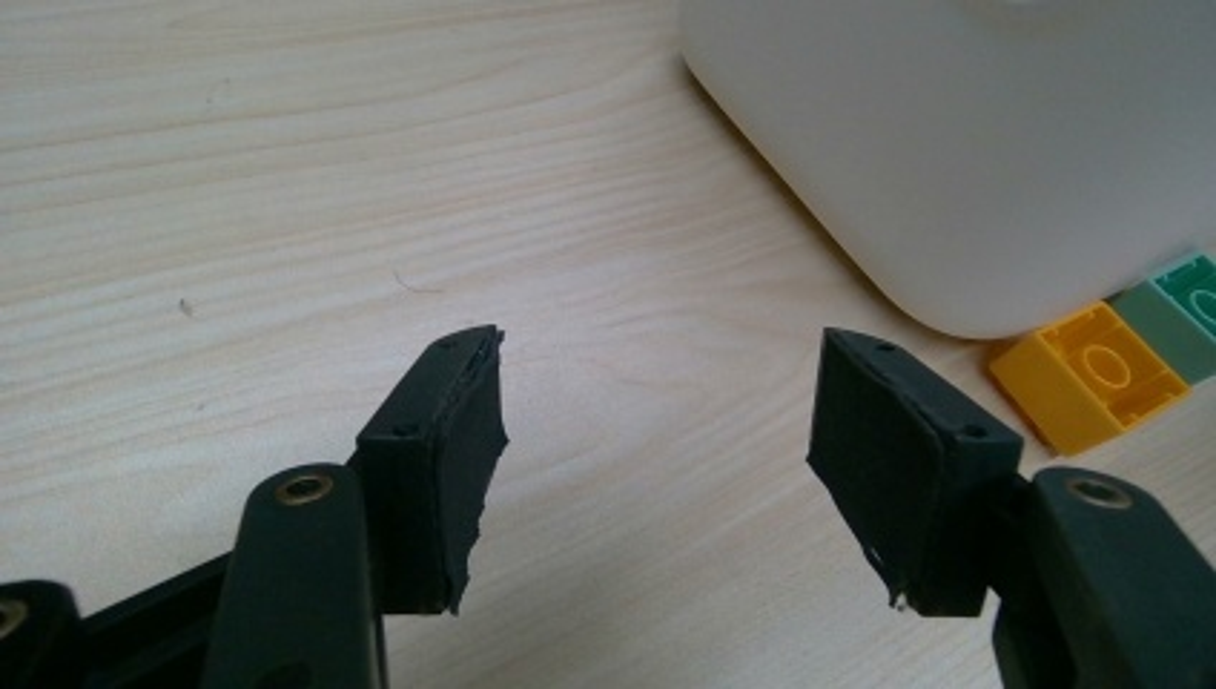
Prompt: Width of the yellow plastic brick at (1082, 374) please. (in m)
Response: 0.036 meters

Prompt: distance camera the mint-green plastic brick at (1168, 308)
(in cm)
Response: 18.2 centimeters

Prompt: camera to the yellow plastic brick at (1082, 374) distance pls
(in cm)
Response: 16.4 centimeters

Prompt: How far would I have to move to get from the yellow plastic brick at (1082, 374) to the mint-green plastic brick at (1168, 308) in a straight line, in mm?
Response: 47 millimeters

